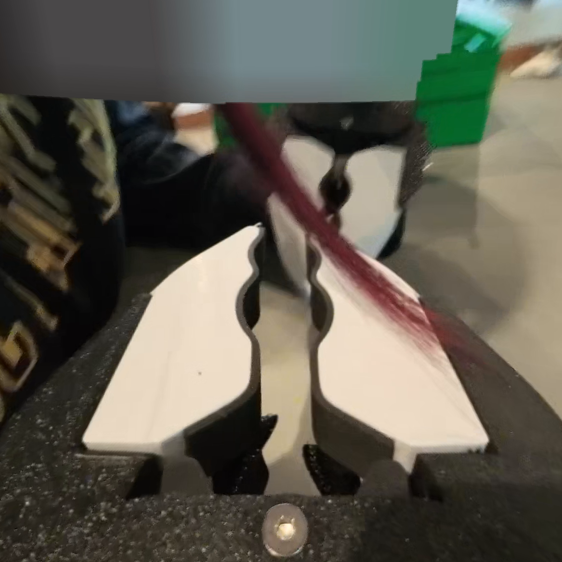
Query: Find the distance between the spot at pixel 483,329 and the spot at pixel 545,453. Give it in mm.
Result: 166 millimetres.
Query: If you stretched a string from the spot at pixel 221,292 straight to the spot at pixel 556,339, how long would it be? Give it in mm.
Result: 189 millimetres.
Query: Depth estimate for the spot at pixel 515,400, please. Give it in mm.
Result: 70 millimetres.
